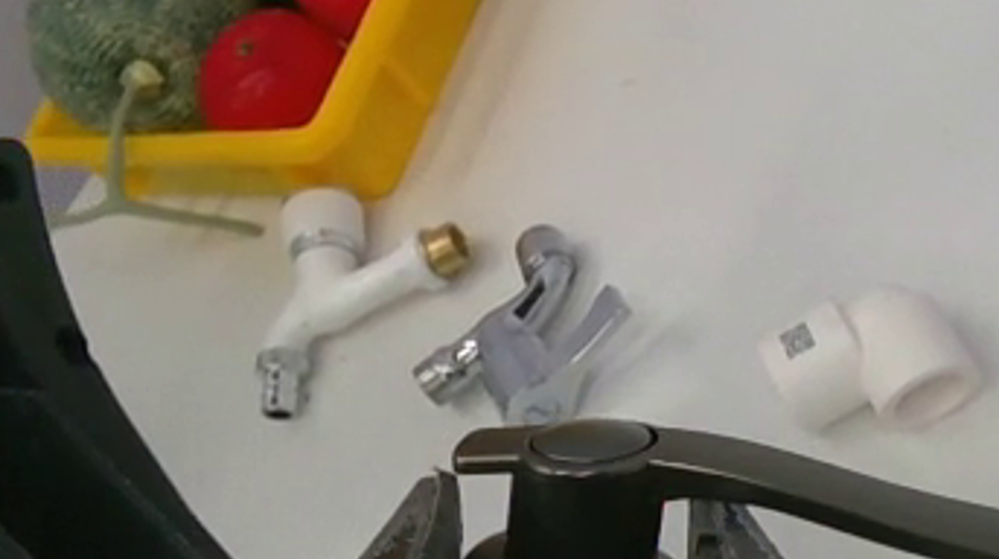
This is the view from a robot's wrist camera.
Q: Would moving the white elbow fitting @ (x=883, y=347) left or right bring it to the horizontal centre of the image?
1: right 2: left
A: 2
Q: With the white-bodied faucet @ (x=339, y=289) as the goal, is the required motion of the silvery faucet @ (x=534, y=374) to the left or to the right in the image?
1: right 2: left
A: 2
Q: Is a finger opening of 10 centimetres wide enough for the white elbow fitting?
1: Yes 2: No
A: 1
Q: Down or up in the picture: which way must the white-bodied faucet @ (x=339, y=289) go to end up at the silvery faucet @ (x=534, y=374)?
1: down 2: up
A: 1
